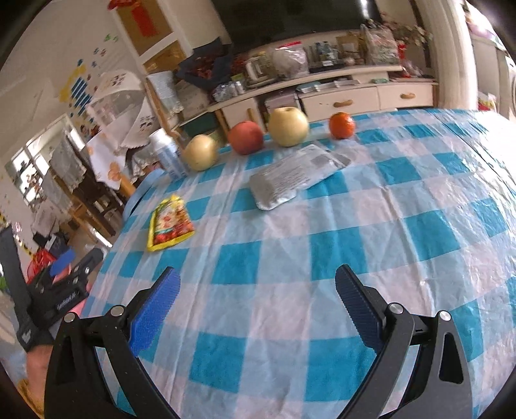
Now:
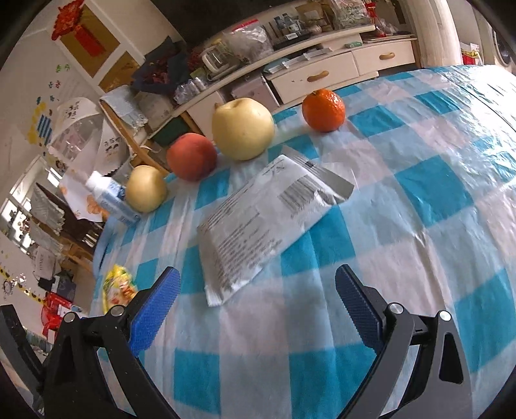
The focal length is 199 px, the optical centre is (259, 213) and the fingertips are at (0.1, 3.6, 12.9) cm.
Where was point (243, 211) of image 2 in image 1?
[289, 165]
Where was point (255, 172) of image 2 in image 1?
[293, 152]
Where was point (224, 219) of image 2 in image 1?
[275, 169]
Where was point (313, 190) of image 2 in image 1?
[329, 158]
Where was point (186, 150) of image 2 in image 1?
[244, 131]
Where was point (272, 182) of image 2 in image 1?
[307, 154]
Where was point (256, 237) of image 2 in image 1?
[297, 176]
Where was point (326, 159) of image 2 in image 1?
[338, 151]
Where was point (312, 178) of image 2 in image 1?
[329, 155]
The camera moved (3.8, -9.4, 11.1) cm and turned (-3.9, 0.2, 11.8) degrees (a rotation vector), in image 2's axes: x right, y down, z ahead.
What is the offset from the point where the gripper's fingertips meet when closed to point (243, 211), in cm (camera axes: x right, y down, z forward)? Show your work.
In image 1: (289, 165)
Lens distortion: small
With the camera's turn undone = (289, 165) rotated by (3.9, -0.2, -11.8) degrees = (277, 145)
Disparity in y = 145 - 211 = -66 px
Pixels from centre = 145 - 213 = -68 px
Depth = (focal length · move down - pixels from centre · move ahead) / disparity = (199 · (-9.4) - (-68) · 11.1) / (-66) = (-1870.6 - (-754.8)) / (-66) = -1115.8 / (-66) = 16.9 cm
Right of the camera = (x - centre x) · depth / focal length = (243 - 259) · 16.9 / 199 = -1.4 cm
Down from the camera = (y - centre y) · depth / focal length = (211 - 213) · 16.9 / 199 = -0.2 cm
Offset = (right, down, depth) - fingertips = (-1.4, -0.2, 16.9) - (0.1, 3.6, 12.9) = (-1.5, -3.8, 4.0) cm
Is that point where the fingertips would close? no
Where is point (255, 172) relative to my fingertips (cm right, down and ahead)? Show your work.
In image 1: (293, 152)
Lens distortion: small
With the camera's turn undone = (293, 152) rotated by (3.9, -0.2, -11.8) degrees = (278, 131)
Disparity in y = 131 - 172 = -41 px
Pixels from centre = 131 - 213 = -82 px
Depth = (focal length · move down - pixels from centre · move ahead) / disparity = (199 · (-9.4) - (-82) · 11.1) / (-41) = (-1870.6 - (-910.2)) / (-41) = -960.4 / (-41) = 23.4 cm
Right of the camera = (x - centre x) · depth / focal length = (255 - 259) · 23.4 / 199 = -0.5 cm
Down from the camera = (y - centre y) · depth / focal length = (172 - 213) · 23.4 / 199 = -4.8 cm
Offset = (right, down, depth) - fingertips = (-0.5, -4.8, 23.4) - (0.1, 3.6, 12.9) = (-0.6, -8.4, 10.5) cm
Is that point where the fingertips would close? no
